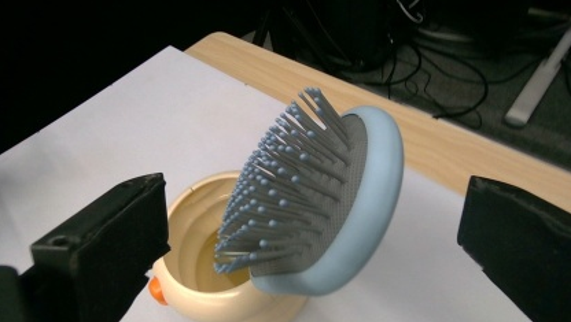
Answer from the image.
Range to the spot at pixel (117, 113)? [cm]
43.4 cm
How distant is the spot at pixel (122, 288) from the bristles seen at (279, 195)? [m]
0.052 m
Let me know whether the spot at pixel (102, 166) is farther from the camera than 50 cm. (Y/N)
N
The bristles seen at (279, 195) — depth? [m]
0.101 m
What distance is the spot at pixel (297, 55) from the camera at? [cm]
151.9 cm
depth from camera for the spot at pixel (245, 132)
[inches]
14.7 in
